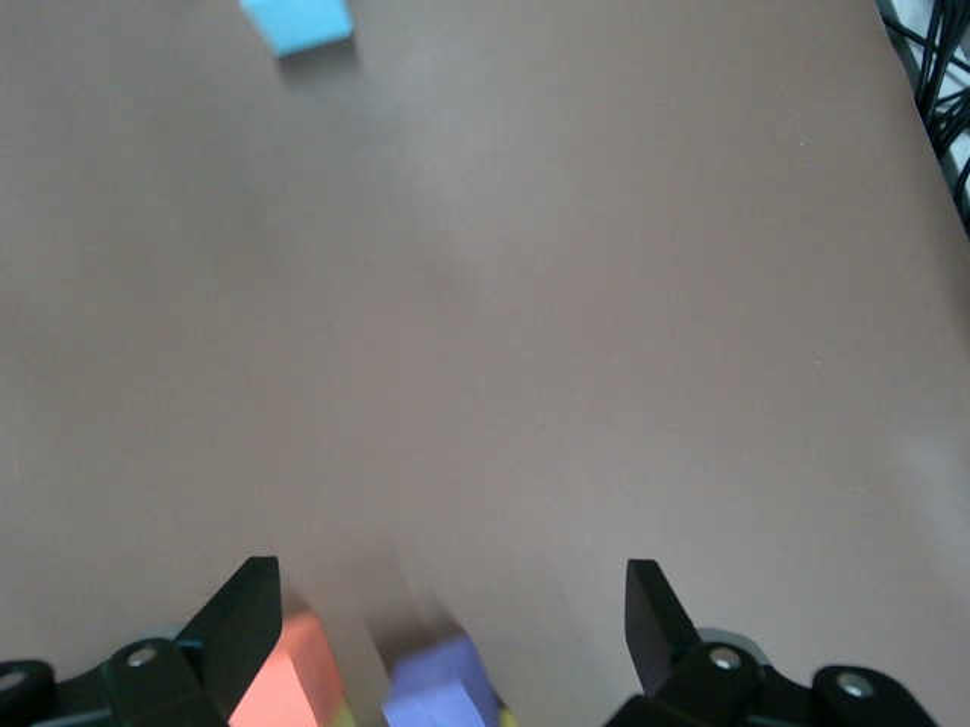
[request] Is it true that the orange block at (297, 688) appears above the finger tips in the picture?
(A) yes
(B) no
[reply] B
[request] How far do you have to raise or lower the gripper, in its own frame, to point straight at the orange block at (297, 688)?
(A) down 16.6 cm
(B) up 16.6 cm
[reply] A
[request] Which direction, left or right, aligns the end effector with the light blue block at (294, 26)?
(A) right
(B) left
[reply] B
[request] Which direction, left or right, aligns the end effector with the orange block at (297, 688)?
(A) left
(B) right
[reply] A
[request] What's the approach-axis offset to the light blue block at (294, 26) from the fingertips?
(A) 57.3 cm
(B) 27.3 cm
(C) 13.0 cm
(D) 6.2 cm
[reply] B
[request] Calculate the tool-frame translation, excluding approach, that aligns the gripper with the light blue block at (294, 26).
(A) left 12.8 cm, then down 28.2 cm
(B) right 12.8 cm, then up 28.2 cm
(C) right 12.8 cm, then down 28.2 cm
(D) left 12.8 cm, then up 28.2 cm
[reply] D
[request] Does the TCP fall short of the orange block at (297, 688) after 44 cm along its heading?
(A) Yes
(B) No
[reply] B
